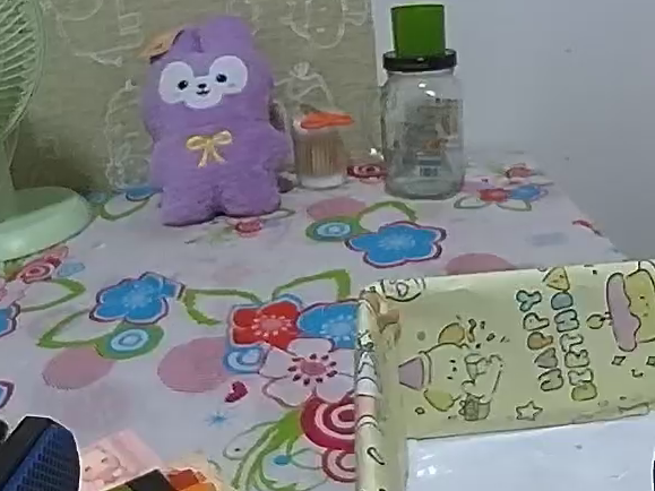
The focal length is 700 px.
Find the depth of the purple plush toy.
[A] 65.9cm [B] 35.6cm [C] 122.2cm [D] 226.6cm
A
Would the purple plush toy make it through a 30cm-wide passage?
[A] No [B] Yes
B
